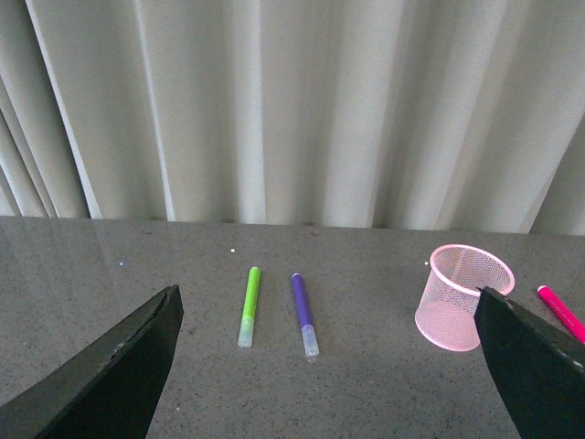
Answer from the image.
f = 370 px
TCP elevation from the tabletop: 27.3 cm
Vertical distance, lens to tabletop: 34.3 cm
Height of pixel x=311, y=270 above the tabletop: 0.0 cm
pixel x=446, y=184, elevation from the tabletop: 9.6 cm
